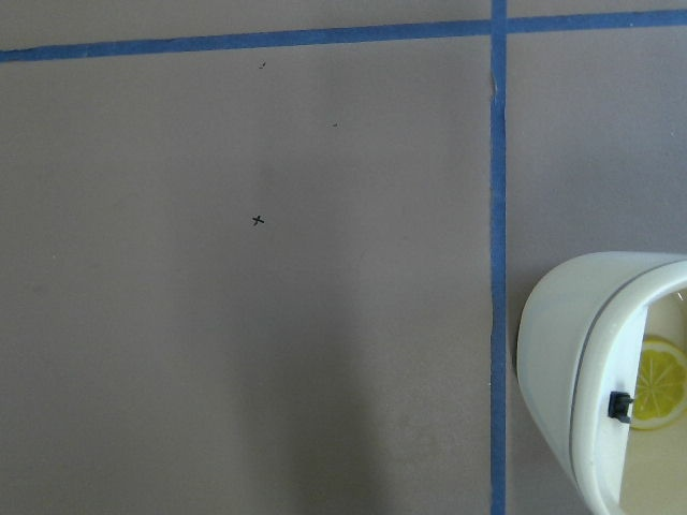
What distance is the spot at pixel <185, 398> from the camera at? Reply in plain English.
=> Approximately 36.5 cm.
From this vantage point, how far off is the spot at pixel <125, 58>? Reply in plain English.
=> Roughly 35.2 cm.
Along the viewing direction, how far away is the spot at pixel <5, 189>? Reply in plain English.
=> 36.6 cm from the camera.
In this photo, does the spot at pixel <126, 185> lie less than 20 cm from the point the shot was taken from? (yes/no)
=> No
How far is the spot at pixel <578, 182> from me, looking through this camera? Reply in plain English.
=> Somewhere near 33.1 cm.
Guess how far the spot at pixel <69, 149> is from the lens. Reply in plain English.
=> It's about 35.9 cm away.
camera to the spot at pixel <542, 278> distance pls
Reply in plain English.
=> 32.3 cm, roughly.
